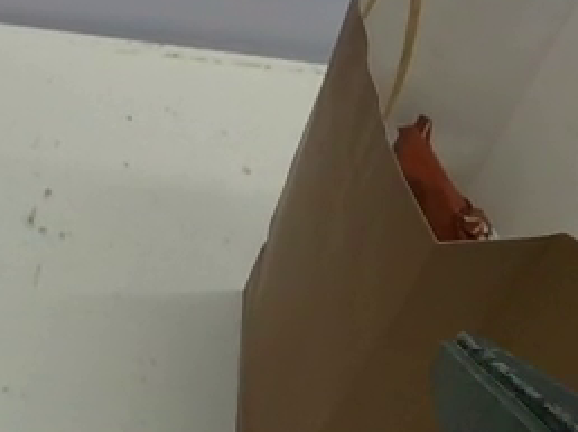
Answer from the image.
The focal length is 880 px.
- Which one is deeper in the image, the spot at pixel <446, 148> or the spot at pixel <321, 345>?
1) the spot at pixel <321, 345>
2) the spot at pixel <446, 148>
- 2
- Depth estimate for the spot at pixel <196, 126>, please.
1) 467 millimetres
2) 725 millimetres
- 2
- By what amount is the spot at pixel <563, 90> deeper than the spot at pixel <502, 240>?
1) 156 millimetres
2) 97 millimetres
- 1
